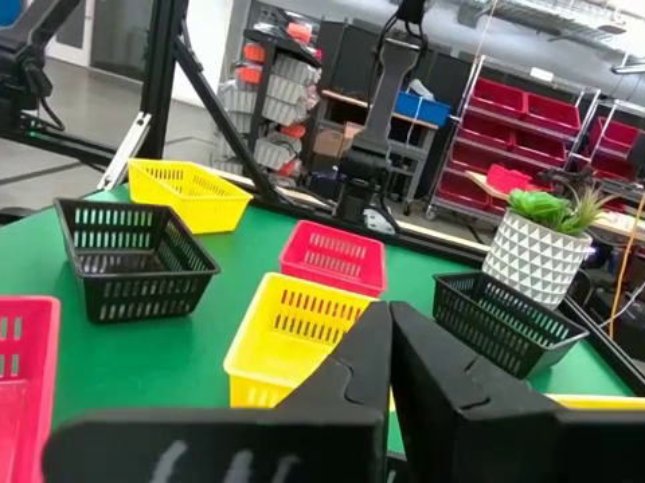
What's the z-distance of the surface at [51, 224] from the camera in feet? Just the number. -> 1.6
How far off is the surface at [104, 24] from whoever took this picture in feet? Just the number. -> 17.0
I'd like the distance from the camera to the surface at [609, 160]. (Unit: feet) Just the number. -> 11.5
camera to the surface at [121, 377] distance pls
(Unit: feet) Just the number. -> 1.0
Tell me the distance from the camera to the surface at [319, 44]. (Unit: feet) Just the number. -> 12.5
Tell me how far into the scene the surface at [454, 189] sits, measured from the camera. (Unit: feet) Just the number. -> 13.5
How far away from the viewer does the surface at [621, 63] sit in feet? Just the number. -> 12.4
